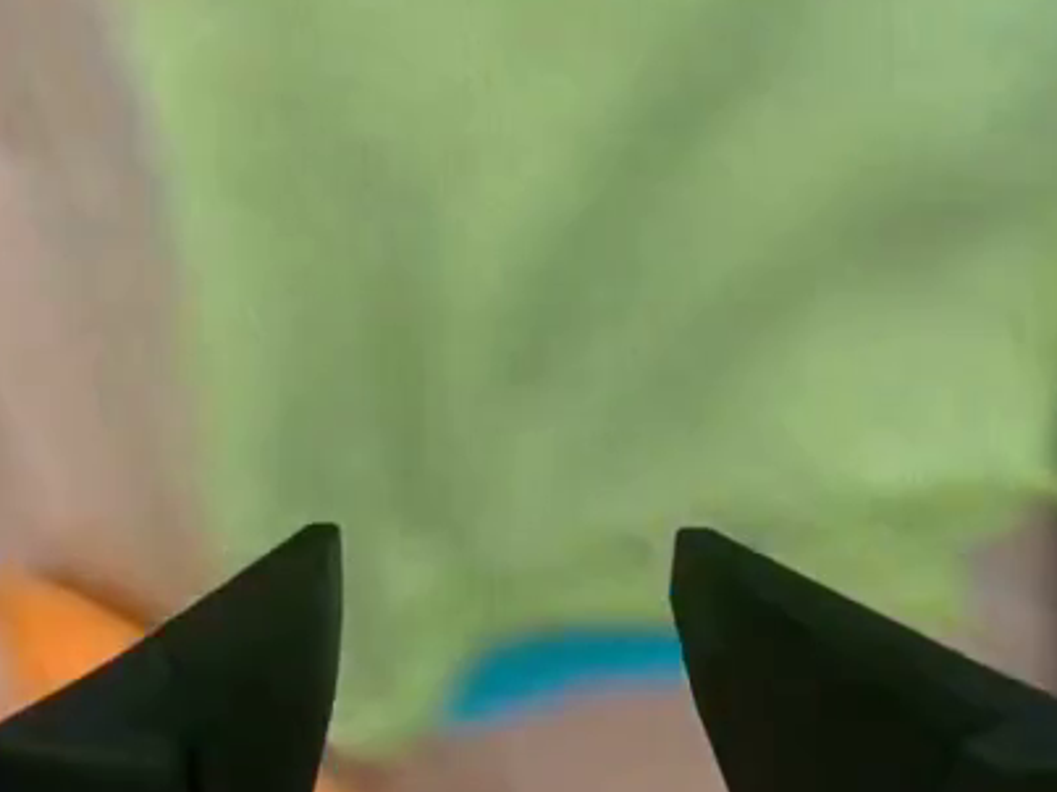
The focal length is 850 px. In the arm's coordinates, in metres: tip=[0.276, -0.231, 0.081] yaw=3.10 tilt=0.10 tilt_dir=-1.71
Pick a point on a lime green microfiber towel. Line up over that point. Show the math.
Lime green microfiber towel: at (643, 229)
Going straight down, the gripper lands at: (479, 419)
Offset right in the picture ≈ 0.034 m
Offset up in the picture ≈ 0.042 m
Picture right, in the arm's axes = (cos(yaw), sin(yaw)) = (cos(3.10), sin(3.10)) = (-0.999, 0.042)
Picture up, in the arm's axes = (-sin(yaw), cos(yaw)) = (-0.042, -0.999)
Move = offset right * picture right + offset up * picture up = 0.034 * (-0.999, 0.042) + 0.042 * (-0.042, -0.999) = (-0.036, -0.041) m
New position = tip + move = (0.276, -0.231) + (-0.036, -0.041) = (0.240, -0.272) m
Length of the move = sqrt((-0.036)^2 + (-0.041)^2) = 0.055 m
Already lined up (within 0.02 m)? 0.055 >= 0.02, so no
